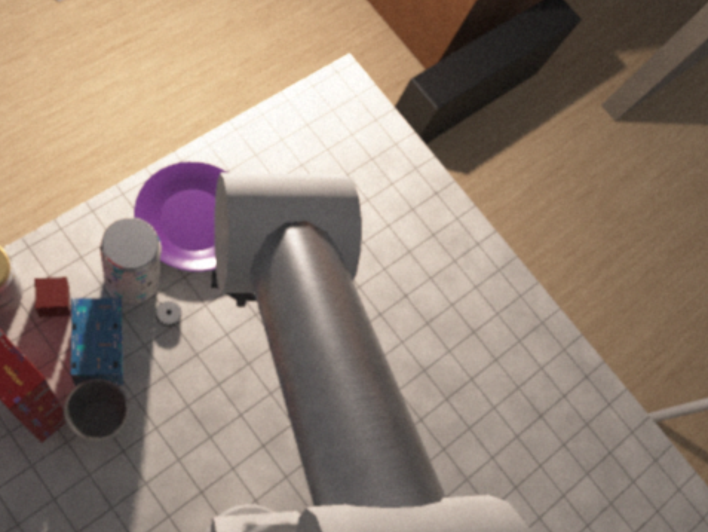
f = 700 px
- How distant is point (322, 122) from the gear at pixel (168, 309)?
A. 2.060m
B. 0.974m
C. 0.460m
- C
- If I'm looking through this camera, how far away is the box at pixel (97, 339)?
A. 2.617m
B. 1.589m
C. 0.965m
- C
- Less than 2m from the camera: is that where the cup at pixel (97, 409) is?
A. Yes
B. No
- A
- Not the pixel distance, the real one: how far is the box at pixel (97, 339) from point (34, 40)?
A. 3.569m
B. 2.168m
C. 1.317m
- C
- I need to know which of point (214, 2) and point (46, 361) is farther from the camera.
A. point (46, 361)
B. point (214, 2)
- B
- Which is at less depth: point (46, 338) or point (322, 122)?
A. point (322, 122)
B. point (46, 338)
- B
